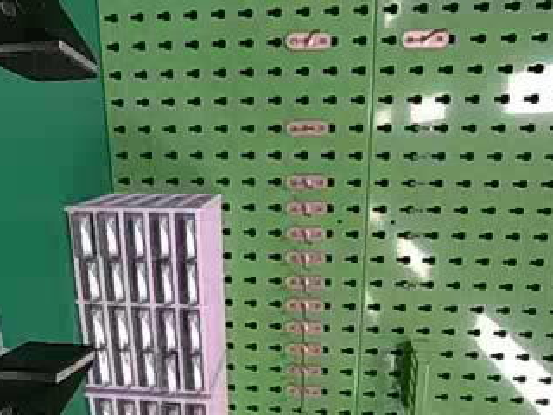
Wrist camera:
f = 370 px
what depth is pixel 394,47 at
roughly 25.6 in
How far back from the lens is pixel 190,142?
roughly 27.9 in
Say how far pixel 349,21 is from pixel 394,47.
roughly 3.5 in
